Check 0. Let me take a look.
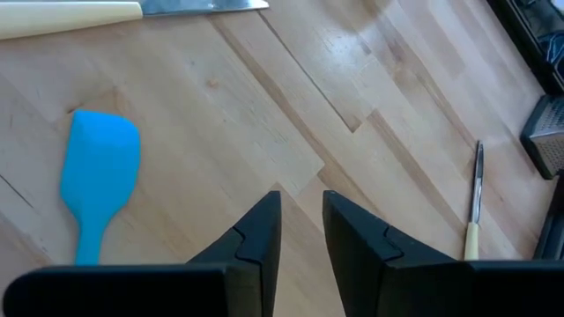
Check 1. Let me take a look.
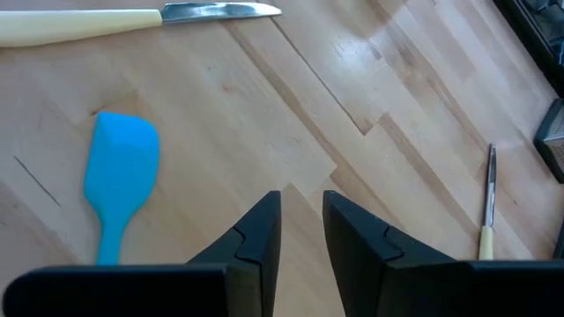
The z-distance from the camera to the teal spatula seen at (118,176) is 17.4 cm.
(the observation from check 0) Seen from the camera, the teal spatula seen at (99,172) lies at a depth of 16.9 cm.
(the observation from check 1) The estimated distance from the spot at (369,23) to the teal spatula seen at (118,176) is 28.0 cm.
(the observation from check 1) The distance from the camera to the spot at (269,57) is 24.4 cm.
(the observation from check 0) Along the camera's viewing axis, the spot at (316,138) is 24.7 cm out.
